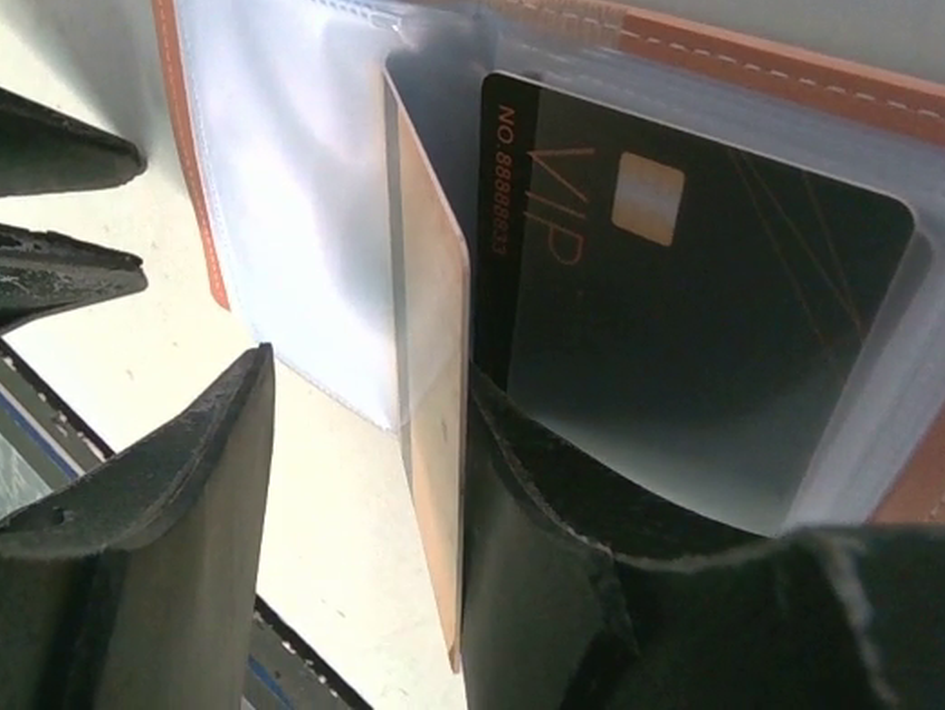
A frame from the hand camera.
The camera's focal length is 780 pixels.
Before I pick it up, is the black VIP card wider than 0.03 m? Write 1 for yes and 0 for no.
=> 1
Estimate the camera's range to the black VIP card.
=> Maybe 0.101 m.
